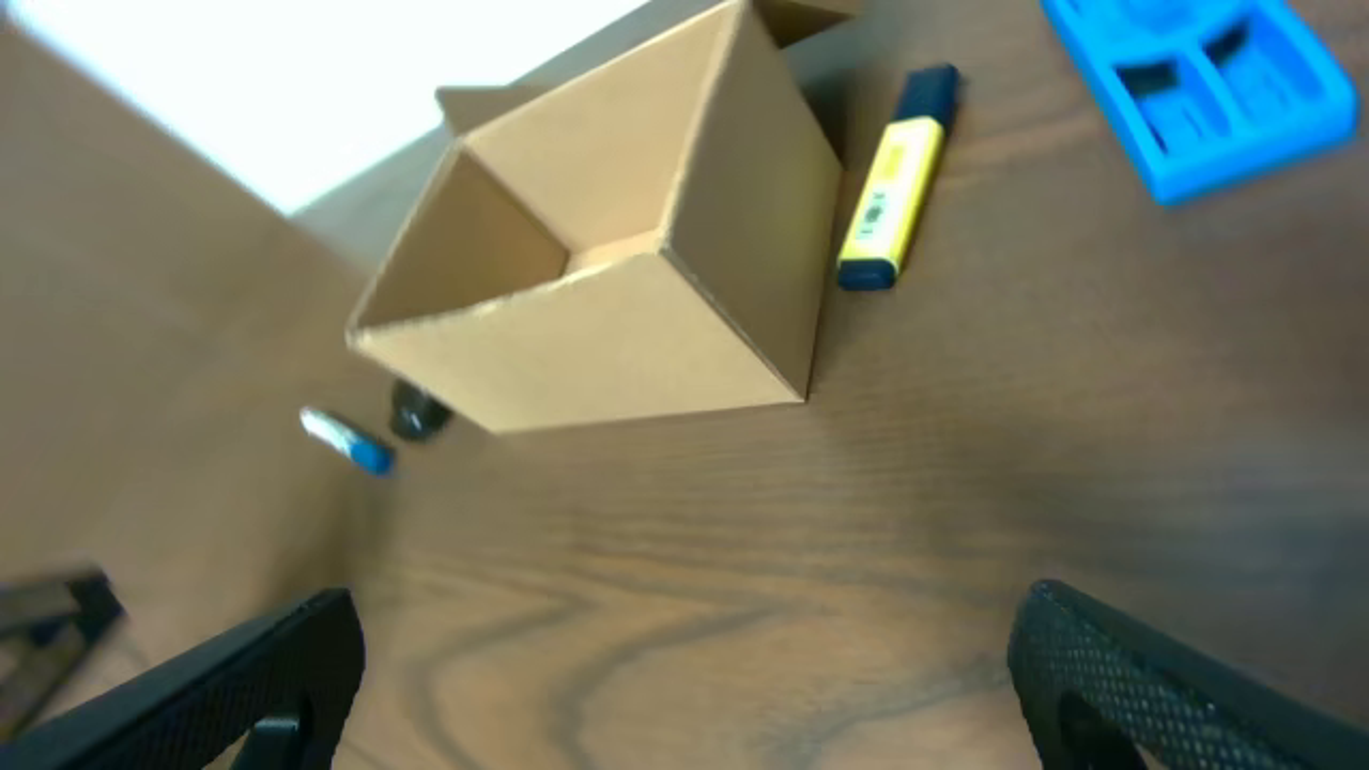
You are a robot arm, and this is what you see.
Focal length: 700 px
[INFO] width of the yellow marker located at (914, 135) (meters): 0.026
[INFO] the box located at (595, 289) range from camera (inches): 9.2
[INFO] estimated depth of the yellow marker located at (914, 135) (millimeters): 298
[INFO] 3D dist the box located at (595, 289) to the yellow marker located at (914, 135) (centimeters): 16.4
